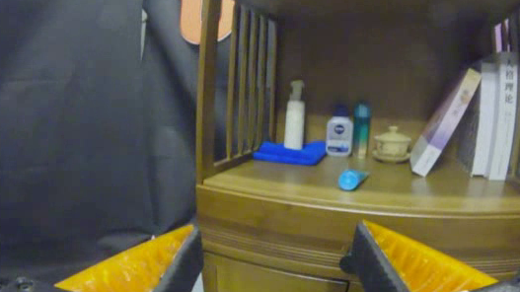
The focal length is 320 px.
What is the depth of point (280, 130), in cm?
81.3
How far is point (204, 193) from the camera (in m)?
0.485
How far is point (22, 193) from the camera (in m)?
0.823
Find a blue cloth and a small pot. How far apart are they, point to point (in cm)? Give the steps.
Blue cloth: pixel (271, 152), depth ≈ 67.0 cm
Small pot: pixel (390, 152), depth ≈ 64.2 cm
Offset across the image ≈ 25.2 cm
Depth offset = 67.0 − 64.2 = 2.8 cm
Straight-line distance = √(offset across the image² + depth offset²) = √(25.2² + 2.8²) = 25.4 cm
